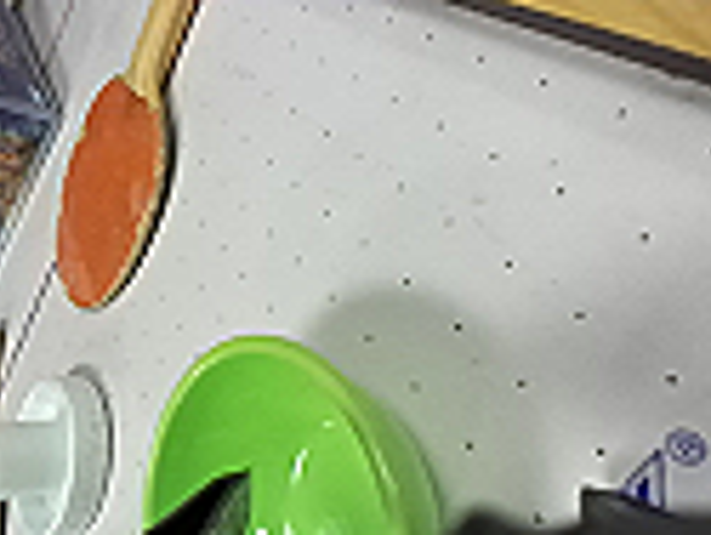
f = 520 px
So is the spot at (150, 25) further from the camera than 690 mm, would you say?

No

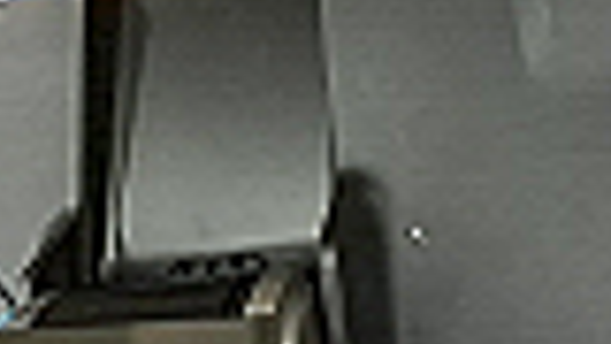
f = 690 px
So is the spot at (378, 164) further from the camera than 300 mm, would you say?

Yes

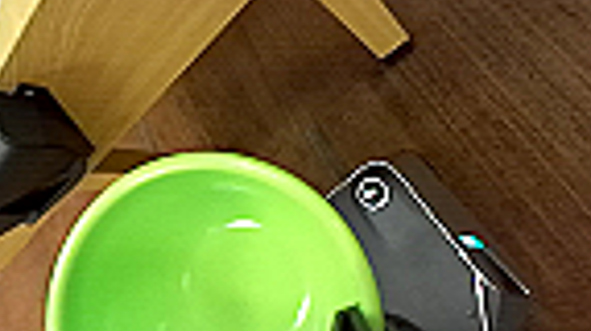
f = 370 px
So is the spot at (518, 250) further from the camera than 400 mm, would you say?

Yes

